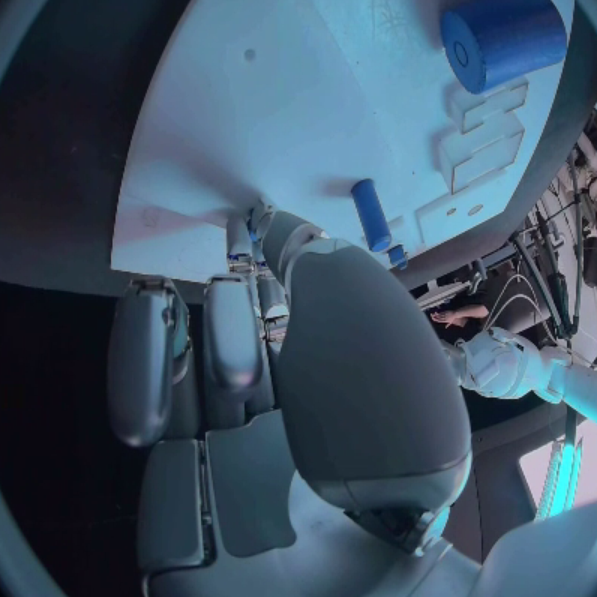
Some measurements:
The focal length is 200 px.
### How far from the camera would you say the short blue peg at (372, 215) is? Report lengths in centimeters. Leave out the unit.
11.4

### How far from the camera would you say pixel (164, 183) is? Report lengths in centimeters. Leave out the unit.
8.9

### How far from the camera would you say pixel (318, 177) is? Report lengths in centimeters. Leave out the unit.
12.0

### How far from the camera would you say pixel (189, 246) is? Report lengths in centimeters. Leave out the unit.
15.5

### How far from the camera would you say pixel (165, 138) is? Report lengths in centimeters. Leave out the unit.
6.9

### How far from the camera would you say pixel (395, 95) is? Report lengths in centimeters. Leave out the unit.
7.7

